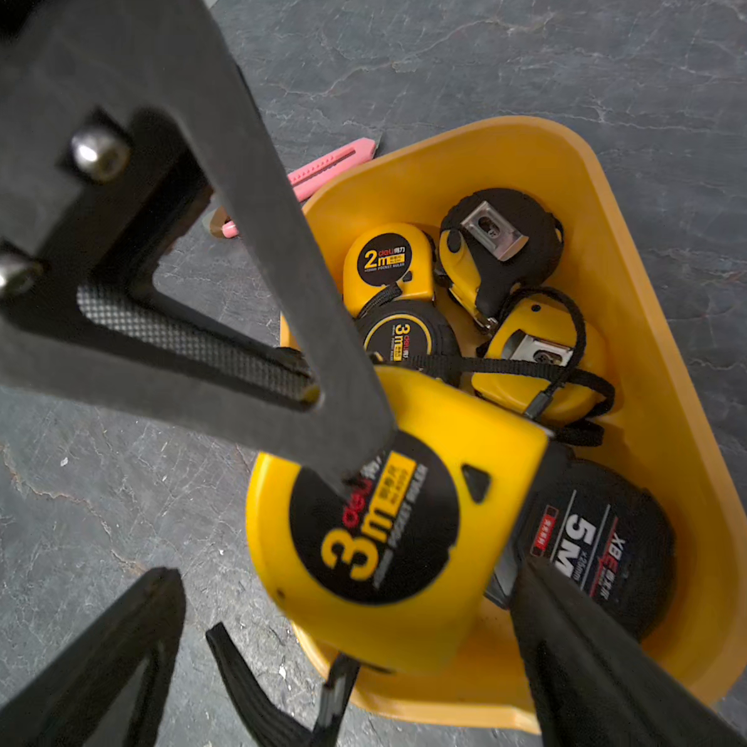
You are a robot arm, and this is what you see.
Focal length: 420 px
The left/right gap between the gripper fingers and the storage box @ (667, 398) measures 11.6 centimeters right.
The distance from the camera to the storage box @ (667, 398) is 15.4 centimeters.
